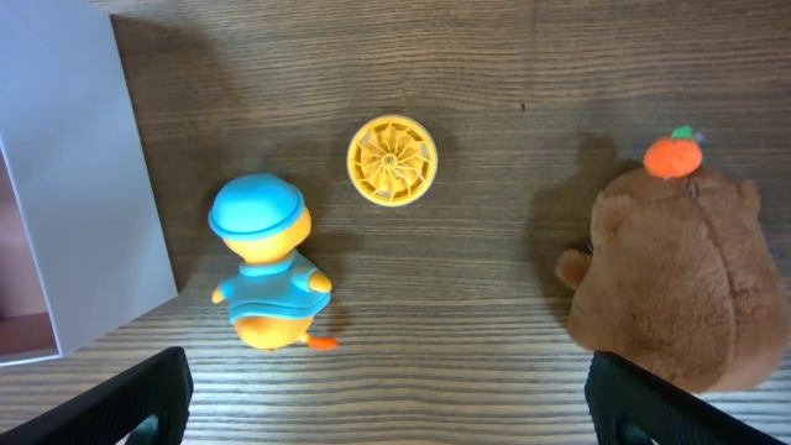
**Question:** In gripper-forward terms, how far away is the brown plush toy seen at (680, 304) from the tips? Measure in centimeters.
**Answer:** 7.2 centimeters

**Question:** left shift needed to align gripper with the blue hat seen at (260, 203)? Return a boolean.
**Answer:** true

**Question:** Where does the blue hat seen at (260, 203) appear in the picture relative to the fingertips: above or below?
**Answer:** above

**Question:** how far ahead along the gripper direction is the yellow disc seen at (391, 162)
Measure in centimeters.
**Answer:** 14.9 centimeters

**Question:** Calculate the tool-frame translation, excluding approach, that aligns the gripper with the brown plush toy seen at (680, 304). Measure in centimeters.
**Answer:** right by 12.6 centimeters, down by 3.4 centimeters

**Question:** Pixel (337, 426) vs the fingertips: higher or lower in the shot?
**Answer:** lower

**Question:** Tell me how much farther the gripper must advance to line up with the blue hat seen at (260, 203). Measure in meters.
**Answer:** 0.129 meters

